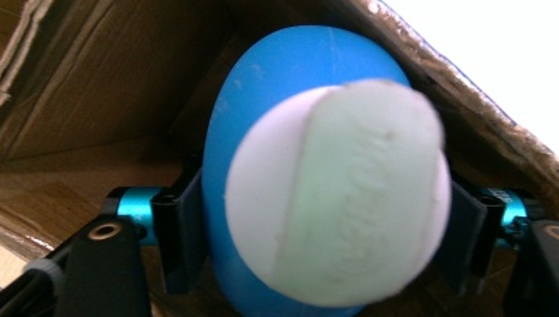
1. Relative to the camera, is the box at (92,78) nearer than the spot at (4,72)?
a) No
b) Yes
a) No
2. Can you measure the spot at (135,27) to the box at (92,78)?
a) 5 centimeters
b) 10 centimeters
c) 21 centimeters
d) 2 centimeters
d) 2 centimeters
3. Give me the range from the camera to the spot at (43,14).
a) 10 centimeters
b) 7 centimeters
b) 7 centimeters
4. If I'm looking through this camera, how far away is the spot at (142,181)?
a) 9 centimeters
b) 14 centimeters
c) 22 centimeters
b) 14 centimeters
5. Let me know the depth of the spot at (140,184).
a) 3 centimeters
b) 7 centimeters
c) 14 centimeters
c) 14 centimeters
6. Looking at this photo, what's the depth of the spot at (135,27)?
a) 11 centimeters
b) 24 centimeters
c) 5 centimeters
a) 11 centimeters
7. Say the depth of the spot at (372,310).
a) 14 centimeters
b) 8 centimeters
a) 14 centimeters
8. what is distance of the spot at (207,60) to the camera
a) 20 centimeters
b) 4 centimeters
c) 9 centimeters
a) 20 centimeters
